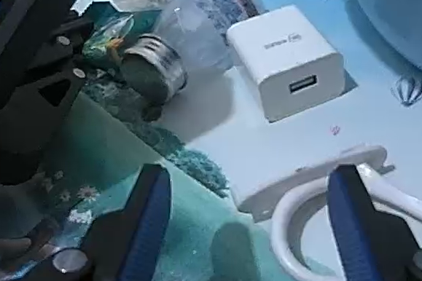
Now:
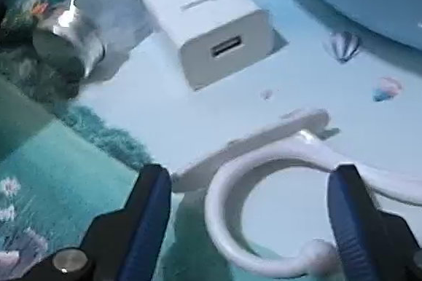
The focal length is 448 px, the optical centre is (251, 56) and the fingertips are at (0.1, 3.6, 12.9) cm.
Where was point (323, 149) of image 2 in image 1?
[379, 182]
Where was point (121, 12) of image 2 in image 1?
[204, 46]
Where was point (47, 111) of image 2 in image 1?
[129, 129]
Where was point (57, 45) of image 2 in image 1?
[142, 71]
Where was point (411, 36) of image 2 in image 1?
out of view
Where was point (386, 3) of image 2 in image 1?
out of view
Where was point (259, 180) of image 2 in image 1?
[320, 206]
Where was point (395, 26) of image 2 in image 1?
out of view
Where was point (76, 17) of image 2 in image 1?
[162, 47]
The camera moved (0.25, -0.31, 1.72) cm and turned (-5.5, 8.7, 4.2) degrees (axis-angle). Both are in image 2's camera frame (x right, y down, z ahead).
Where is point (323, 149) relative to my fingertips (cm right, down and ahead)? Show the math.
Match in image 1: (379, 182)
Lens distortion: too large to triangulate
Estimated depth ≈ 14.2 cm
Right of the camera = (x - centre x) · depth / focal length = (323 - 251) · 14.2 / 448 = 2.3 cm
Down from the camera = (y - centre y) · depth / focal length = (149 - 56) · 14.2 / 448 = 2.9 cm
Offset = (right, down, depth) - fingertips = (2.3, 2.9, 14.2) - (0.1, 3.6, 12.9) = (2.2, -0.7, 1.3) cm
Between the fingers? maybe
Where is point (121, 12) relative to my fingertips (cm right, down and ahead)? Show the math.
Match in image 1: (204, 46)
Lens distortion: too large to triangulate
Estimated depth ≈ 18.8 cm
Right of the camera ≈ -5.6 cm
Down from the camera ≈ -1.9 cm
Offset = (right, down, depth) - fingertips = (-5.6, -1.9, 18.8) - (0.1, 3.6, 12.9) = (-5.7, -5.5, 5.9) cm
Between the fingers? no
